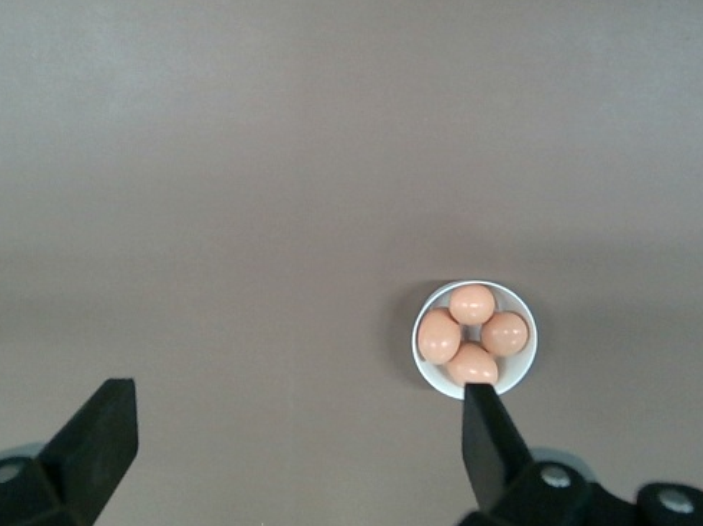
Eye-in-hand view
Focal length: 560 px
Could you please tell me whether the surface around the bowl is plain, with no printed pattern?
Yes, the surface around the bowl is plain.
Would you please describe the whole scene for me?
A round white bowl holding four light brown, egg-like objects sits on a plain greyish surface. Two dark gripper fingers reach in from the bottom of the view, and the right one is close to the bowl. The rest of the surface is empty.
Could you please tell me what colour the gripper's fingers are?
Black
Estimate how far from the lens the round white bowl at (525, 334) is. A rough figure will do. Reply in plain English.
Measured from the camera, the round white bowl at (525, 334) is 530 mm away.
